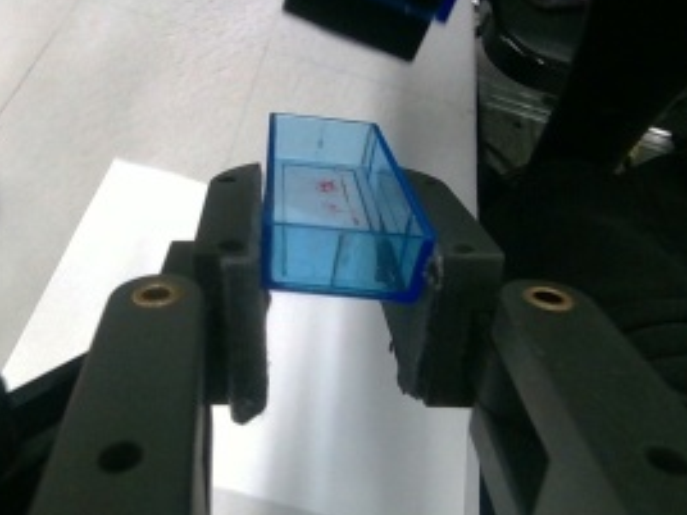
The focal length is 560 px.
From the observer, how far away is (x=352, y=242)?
0.290 ft

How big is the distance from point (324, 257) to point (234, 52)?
0.203 meters

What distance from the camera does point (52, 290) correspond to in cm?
17.5

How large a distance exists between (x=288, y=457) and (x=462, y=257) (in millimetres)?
110

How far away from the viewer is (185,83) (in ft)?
0.793

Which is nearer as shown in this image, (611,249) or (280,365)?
(280,365)

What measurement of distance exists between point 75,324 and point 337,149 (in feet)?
0.350

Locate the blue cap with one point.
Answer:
[344,208]

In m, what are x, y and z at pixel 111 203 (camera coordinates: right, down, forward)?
(-0.086, -0.020, 0.199)

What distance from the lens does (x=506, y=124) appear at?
1.286 meters

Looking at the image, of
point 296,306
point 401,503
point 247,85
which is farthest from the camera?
point 247,85

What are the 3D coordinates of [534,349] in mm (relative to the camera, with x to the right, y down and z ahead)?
(22, 11, 68)

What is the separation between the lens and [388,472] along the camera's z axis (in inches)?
6.93

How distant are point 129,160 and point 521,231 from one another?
7.27 inches

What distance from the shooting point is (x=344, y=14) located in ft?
0.353

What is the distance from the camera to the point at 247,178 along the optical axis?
0.357 ft

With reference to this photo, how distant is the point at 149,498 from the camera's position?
0.044 metres

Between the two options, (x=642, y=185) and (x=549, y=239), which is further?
(x=642, y=185)
